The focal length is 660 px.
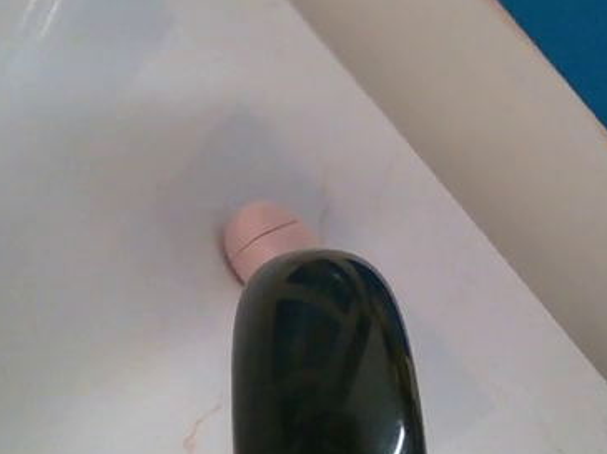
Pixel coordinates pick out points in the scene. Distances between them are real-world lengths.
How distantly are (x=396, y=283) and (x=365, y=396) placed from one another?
12.45 inches

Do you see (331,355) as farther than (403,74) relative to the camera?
No

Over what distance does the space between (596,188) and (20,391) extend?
53.4cm

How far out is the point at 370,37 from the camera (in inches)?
24.95

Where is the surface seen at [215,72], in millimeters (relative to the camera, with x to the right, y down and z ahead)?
(-51, -89, 389)

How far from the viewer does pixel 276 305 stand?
2.77 inches

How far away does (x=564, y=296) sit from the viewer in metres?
0.607

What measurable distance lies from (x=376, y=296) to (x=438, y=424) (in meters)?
0.256

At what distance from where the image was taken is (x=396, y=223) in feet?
1.425

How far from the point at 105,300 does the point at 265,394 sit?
6.31 inches

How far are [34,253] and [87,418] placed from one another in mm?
57

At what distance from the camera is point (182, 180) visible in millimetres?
290

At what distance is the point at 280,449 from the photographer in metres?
0.061

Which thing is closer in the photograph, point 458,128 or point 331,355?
point 331,355

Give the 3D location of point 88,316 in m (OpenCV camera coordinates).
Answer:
(-0.066, 0.028, 0.204)

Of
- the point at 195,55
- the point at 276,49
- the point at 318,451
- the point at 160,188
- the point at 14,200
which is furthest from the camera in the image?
the point at 276,49

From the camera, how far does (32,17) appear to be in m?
0.292

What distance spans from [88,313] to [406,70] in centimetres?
48.4

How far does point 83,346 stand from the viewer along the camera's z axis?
0.194 metres

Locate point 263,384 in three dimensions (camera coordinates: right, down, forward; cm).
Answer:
(-0.4, 1.6, 6.4)

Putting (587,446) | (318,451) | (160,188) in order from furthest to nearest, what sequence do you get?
(587,446) > (160,188) > (318,451)

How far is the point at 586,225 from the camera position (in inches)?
23.12

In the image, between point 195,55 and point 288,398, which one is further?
point 195,55
